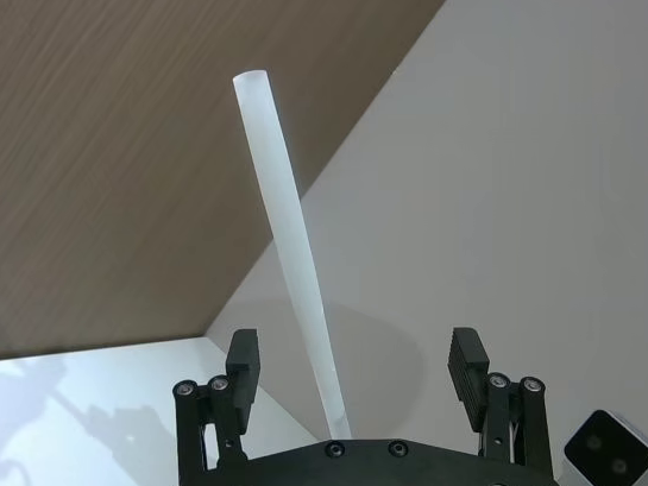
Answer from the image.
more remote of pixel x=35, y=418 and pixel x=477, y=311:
Pixel x=477, y=311.
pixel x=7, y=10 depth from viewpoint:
11 inches.
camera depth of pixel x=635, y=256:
22 inches.
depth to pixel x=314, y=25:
21 inches.
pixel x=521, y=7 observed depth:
26 inches.
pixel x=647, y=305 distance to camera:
22 inches.
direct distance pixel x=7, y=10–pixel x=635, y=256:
26 inches.
